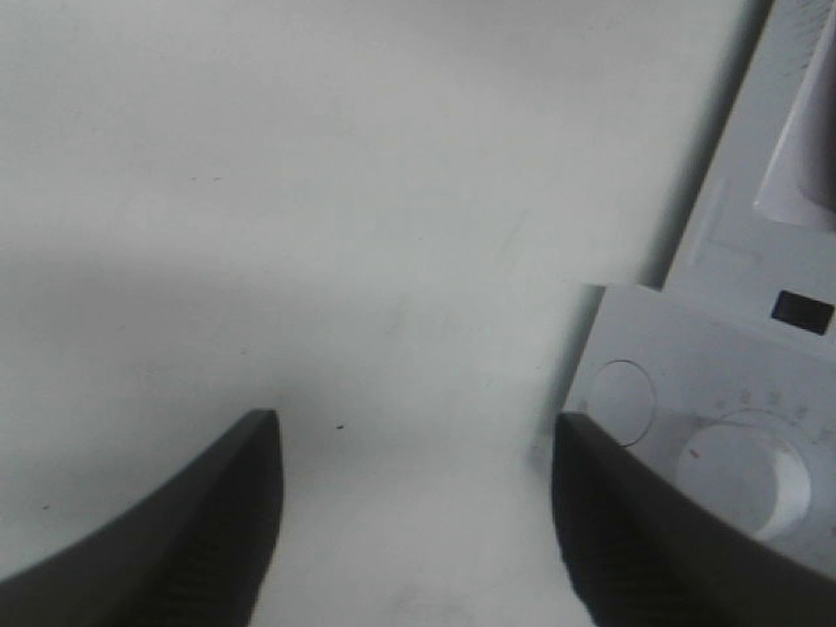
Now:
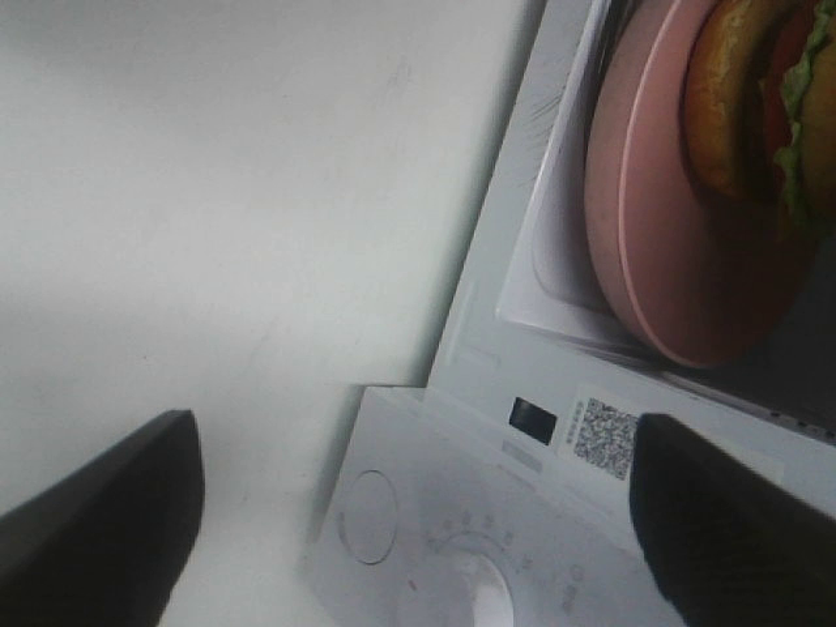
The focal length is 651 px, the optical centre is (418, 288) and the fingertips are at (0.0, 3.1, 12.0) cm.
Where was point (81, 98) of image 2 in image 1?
out of view
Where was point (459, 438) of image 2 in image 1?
[728, 325]
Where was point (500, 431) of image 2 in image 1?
[766, 323]
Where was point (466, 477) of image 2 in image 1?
[741, 360]
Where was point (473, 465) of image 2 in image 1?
[753, 347]
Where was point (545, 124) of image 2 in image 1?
[817, 10]
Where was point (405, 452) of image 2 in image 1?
[661, 341]
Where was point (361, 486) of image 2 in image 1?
[606, 375]
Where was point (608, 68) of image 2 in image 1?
out of view
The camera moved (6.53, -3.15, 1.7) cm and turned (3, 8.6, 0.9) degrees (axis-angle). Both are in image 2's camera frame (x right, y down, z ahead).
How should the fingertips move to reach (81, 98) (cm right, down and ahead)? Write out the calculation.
Match in image 1: out of view, so can't triangulate
Estimated depth: about 20.3 cm
Right of the camera: about -10.4 cm
Down from the camera: about -5.8 cm
From the fingertips = (right, down, depth) - fingertips = (-10.4, -5.8, 20.3) - (0.0, 3.1, 12.0) = (-10.4, -8.9, 8.3) cm
If I closed now, would that point be between the fingertips? no
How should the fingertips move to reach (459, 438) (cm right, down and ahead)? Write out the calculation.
Match in image 1: (728, 325)
Lens distortion: small
Without the rotation = (728, 325) rotated by (-3, -8.6, -0.9) degrees = (617, 352)
Disparity in x = 617 - 459 = 158 px
Pixels from centre = 617 - 418 = 199 px
Depth = (focal length * move right - pixels from centre * move ahead) / disparity = (651 * 6.53 - 199 * 1.7) / 158 = (4251.03 - 338.3) / 158 = 3912.73 / 158 = 24.8 cm
Right of the camera = (x - centre x) * depth / focal length = (459 - 418) * 24.8 / 651 = 1.6 cm
Down from the camera = (y - centre y) * depth / focal length = (438 - 288) * 24.8 / 651 = 5.7 cm
From the fingertips = (right, down, depth) - fingertips = (1.6, 5.7, 24.8) - (0.0, 3.1, 12.0) = (1.6, 2.6, 12.8) cm
If I closed now, would that point be between the fingertips? no
